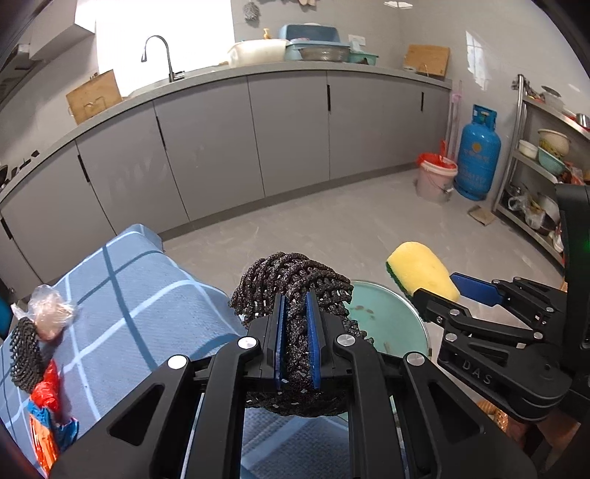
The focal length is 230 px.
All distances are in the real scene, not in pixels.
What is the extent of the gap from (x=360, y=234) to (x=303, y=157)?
20.12 inches

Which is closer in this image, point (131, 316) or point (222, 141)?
point (131, 316)

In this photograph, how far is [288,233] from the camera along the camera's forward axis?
1.115 meters

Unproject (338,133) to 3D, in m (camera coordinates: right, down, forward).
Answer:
(0.260, -0.614, 1.165)

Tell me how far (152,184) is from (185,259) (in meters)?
0.405

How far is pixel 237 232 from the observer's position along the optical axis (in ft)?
3.784

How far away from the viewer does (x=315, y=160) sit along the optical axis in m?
1.217

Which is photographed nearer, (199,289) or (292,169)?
(199,289)

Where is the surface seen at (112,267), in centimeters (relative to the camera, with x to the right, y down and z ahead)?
(-29.6, 4.1, 28.8)

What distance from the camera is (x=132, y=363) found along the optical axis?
174 mm

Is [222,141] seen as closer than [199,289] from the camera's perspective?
No

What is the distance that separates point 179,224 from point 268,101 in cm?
77.2

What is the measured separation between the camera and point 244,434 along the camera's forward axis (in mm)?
127

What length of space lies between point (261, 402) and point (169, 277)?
0.226 meters

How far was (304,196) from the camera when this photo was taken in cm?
135.7

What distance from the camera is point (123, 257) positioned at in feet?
1.002

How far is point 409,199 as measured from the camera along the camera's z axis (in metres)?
1.281

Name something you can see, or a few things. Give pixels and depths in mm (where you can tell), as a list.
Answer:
- crumpled clear plastic bag [50,313]
- round teal basin [387,317]: 356 mm
- tabletop [148,287]: 254 mm
- black foam net sleeve [291,284]
